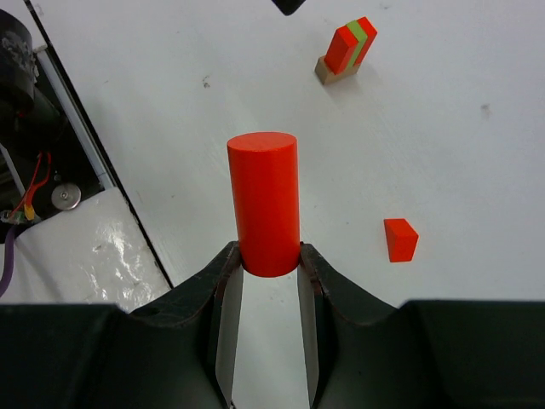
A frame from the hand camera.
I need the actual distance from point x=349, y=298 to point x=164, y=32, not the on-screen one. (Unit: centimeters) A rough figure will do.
44 cm
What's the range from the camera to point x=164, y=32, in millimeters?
418 mm
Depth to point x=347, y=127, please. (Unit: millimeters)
403 mm
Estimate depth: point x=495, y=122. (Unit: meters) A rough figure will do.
0.42 m
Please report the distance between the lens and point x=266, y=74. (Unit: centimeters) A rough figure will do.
41 cm
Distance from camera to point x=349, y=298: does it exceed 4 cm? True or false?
true
